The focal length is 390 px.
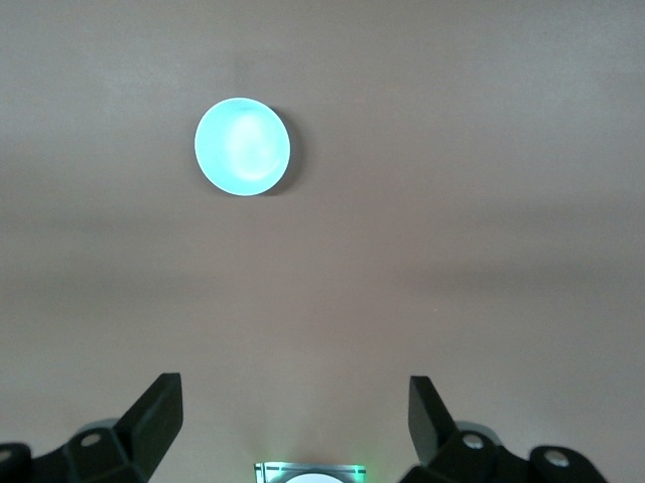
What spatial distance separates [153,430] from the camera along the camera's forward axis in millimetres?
124

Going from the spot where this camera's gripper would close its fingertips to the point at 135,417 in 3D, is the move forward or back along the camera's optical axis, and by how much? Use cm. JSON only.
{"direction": "back", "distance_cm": 4.6}

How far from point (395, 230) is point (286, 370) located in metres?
0.285

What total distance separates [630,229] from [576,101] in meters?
0.195

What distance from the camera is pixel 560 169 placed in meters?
0.512

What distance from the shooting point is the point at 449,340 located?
0.594m

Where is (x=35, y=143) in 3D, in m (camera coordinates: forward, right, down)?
(0.541, -0.405, -0.140)

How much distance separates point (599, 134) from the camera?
1.630 feet

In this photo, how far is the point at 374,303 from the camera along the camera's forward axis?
0.583m

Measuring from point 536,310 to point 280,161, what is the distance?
1.406 ft

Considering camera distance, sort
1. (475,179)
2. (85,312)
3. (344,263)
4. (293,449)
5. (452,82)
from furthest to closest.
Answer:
(293,449) > (85,312) > (344,263) > (475,179) > (452,82)

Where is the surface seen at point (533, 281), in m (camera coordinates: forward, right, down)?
(0.559, 0.301, 0.055)

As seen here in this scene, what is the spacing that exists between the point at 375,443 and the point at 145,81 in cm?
65.7

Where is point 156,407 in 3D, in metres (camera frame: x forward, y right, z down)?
(0.127, -0.055, 0.054)

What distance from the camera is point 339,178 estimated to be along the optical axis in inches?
20.98

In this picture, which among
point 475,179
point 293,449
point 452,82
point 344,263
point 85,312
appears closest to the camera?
point 452,82

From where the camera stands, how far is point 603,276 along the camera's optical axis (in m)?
0.551

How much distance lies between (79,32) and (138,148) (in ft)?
0.513

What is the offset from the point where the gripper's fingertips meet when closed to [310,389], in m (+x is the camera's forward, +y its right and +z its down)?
(0.470, -0.012, 0.180)

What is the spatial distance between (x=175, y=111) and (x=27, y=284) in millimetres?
371

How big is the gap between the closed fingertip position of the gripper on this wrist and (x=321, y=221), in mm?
398

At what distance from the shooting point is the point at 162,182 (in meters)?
0.548

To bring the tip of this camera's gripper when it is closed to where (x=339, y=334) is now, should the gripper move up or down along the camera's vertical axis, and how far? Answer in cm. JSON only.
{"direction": "down", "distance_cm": 8.2}

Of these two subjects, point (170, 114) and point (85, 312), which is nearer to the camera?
point (170, 114)

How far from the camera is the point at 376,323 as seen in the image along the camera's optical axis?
23.32 inches

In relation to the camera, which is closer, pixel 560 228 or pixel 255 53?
pixel 255 53

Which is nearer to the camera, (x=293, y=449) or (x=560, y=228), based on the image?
(x=560, y=228)
